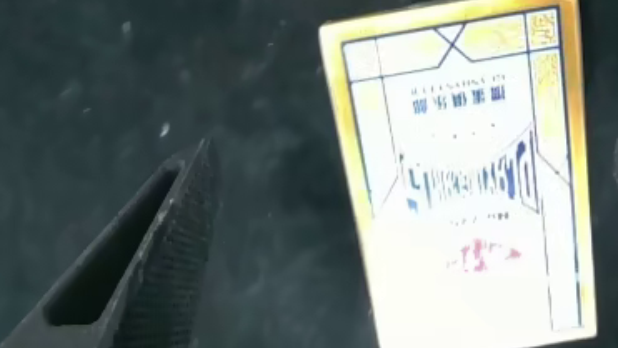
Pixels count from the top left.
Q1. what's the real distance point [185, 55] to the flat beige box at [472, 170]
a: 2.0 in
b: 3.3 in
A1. b: 3.3 in

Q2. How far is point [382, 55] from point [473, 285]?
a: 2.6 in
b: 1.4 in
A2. a: 2.6 in

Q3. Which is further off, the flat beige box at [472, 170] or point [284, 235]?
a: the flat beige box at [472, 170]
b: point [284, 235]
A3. b: point [284, 235]

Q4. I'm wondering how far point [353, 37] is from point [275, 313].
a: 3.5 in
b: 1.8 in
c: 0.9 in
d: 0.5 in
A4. a: 3.5 in

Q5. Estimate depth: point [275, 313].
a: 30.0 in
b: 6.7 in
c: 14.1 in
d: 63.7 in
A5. b: 6.7 in

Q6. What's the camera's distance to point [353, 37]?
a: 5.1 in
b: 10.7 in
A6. a: 5.1 in

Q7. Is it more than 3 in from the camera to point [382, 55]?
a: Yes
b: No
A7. a: Yes

